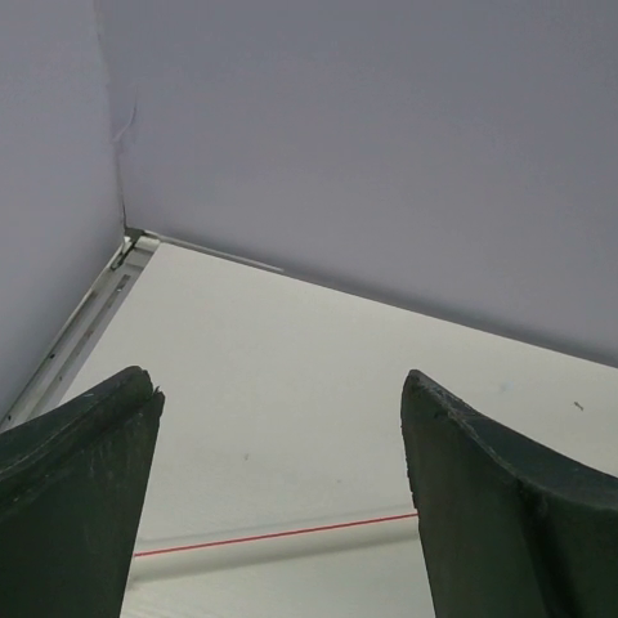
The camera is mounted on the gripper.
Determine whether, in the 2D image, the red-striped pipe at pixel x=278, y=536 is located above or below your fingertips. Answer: below
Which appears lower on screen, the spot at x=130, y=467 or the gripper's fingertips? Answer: the spot at x=130, y=467
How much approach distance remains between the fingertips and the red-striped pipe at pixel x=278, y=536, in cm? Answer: 7.5
